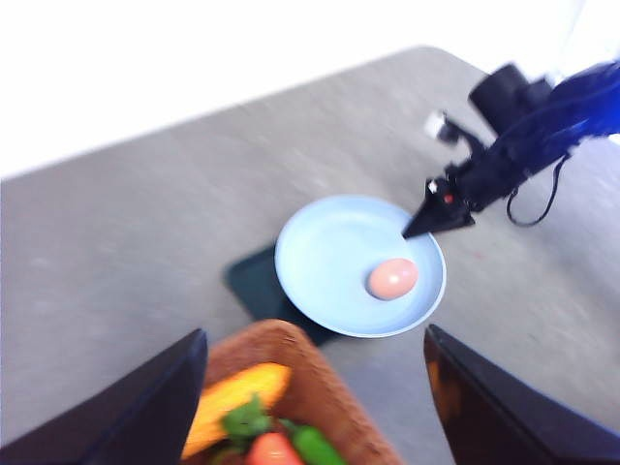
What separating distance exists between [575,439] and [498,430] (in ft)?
0.051

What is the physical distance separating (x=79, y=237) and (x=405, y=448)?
19.92 inches

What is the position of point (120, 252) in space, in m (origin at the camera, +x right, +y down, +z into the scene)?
(-0.279, 0.028, 0.611)

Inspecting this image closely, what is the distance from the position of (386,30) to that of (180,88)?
52.2 cm

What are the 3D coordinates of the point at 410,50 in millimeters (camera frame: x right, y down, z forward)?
(222, -459, 1120)

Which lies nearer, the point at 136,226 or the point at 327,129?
the point at 136,226

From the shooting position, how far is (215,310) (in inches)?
21.88

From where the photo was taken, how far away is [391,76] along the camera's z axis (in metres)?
1.019

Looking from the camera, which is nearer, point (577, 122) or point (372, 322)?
point (577, 122)

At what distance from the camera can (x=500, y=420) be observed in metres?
0.084

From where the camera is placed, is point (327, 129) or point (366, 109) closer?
point (327, 129)

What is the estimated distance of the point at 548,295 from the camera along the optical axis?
61.2cm

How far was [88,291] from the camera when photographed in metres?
0.563

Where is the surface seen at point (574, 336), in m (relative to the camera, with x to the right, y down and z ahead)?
(0.325, 0.135, 0.570)

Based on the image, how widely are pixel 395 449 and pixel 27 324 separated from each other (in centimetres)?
44.6

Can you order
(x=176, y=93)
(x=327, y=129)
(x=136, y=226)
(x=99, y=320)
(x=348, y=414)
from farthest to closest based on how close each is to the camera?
1. (x=327, y=129)
2. (x=176, y=93)
3. (x=136, y=226)
4. (x=99, y=320)
5. (x=348, y=414)

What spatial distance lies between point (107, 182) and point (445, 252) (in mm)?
539

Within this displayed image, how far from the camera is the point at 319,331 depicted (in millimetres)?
543

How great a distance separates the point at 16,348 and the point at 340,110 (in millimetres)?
672

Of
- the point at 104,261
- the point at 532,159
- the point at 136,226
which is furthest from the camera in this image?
the point at 136,226

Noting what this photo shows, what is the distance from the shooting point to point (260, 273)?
596mm

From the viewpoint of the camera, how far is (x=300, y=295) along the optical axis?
57.0cm

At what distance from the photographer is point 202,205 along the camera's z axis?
0.685 metres
